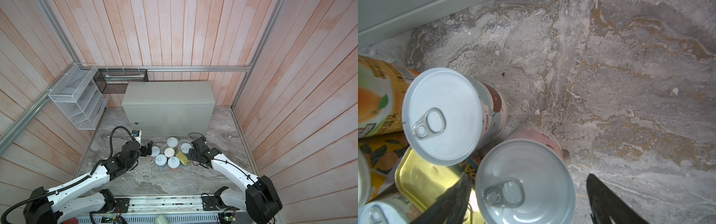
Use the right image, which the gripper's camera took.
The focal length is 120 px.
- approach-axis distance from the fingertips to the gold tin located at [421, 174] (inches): 0.9
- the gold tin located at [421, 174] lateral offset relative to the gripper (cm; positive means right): -10.4
